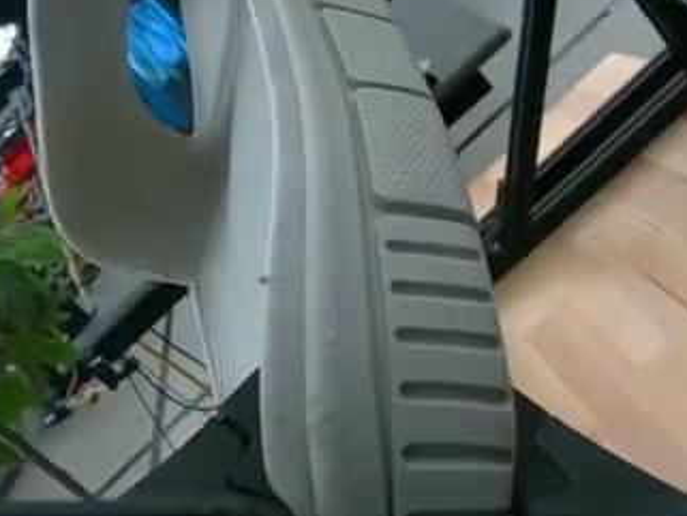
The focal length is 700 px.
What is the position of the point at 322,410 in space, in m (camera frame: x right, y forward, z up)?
(-0.002, 0.069, -0.015)

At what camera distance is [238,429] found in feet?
0.234

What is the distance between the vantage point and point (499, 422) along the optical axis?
0.071 metres

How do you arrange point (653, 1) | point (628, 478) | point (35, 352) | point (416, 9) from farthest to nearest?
point (416, 9), point (653, 1), point (35, 352), point (628, 478)

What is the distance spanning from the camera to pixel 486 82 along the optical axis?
915 mm

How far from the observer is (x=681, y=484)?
0.405 metres

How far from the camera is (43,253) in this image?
454 millimetres

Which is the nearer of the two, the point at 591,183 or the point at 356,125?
the point at 356,125

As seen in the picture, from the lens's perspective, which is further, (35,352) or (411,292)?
(35,352)

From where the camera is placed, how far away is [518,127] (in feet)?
2.002

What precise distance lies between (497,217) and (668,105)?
6.82 inches

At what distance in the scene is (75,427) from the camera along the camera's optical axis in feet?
12.856

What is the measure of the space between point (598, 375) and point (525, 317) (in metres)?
0.103

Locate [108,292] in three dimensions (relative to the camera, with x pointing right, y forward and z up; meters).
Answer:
(-0.376, 1.082, -0.054)

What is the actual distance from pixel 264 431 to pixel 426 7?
1.223m

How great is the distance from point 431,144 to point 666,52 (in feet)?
2.082

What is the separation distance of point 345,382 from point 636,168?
0.612 metres

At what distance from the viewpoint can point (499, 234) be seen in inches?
25.26

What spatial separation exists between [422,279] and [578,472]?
2.4 centimetres

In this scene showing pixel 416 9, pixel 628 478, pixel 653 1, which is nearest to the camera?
pixel 628 478

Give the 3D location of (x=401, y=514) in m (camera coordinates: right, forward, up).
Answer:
(0.005, 0.066, -0.024)

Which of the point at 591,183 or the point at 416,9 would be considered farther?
the point at 416,9

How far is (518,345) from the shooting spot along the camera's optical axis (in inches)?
22.66
